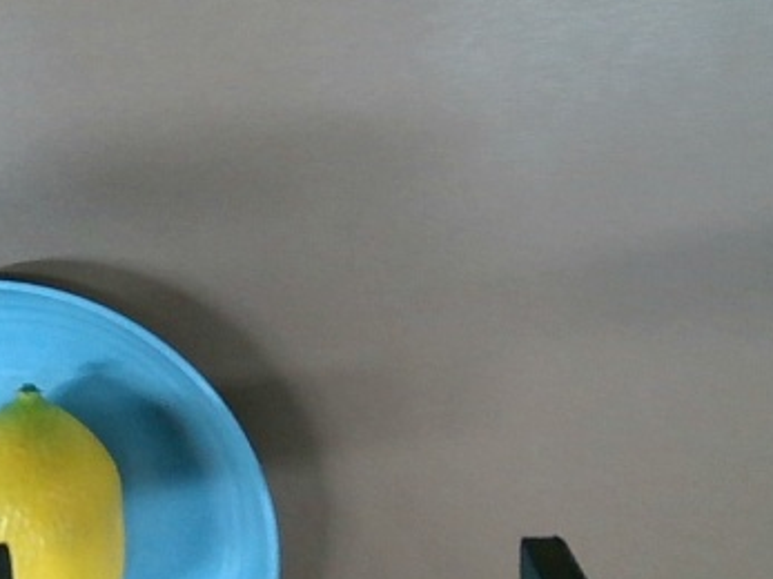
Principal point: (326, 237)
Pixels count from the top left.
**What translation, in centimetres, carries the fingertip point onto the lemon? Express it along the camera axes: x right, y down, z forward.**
-7.9, 2.8, 10.2

